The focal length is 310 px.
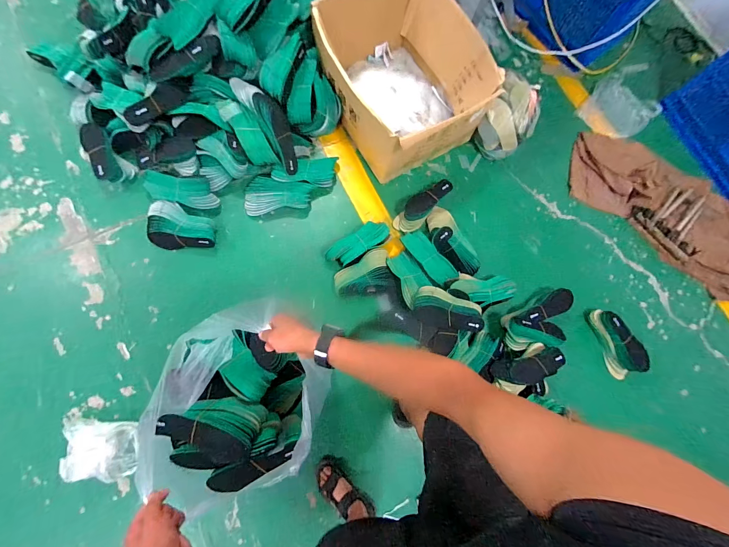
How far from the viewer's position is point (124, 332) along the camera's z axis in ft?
4.068

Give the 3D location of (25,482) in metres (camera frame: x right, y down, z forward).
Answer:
(-1.226, 0.755, 1.115)

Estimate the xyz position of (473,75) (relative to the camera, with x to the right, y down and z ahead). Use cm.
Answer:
(51.4, -93.8, 146.0)

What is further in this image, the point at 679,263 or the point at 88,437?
the point at 679,263

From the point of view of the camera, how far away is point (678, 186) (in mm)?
1649

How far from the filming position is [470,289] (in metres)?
1.320

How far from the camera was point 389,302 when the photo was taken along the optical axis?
4.242 ft

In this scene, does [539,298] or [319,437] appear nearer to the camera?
[319,437]

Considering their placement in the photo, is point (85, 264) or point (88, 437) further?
point (85, 264)

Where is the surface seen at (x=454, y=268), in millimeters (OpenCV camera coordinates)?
(398, -20, 1361)

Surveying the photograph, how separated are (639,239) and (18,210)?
2845 millimetres

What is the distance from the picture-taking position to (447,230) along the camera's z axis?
1.343 m

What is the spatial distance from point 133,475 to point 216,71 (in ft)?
5.159

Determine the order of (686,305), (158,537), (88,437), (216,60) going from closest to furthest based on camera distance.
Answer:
1. (158,537)
2. (88,437)
3. (216,60)
4. (686,305)

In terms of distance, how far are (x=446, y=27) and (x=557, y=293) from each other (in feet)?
4.510

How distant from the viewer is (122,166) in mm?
1348

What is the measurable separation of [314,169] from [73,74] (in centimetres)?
106.4

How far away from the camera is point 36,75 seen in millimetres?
1377

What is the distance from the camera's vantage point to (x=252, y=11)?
1.187 meters

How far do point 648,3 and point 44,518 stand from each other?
11.832 feet

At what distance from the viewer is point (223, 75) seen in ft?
4.113

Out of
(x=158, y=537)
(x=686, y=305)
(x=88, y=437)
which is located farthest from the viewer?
(x=686, y=305)

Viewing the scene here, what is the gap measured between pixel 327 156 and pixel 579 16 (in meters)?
1.779
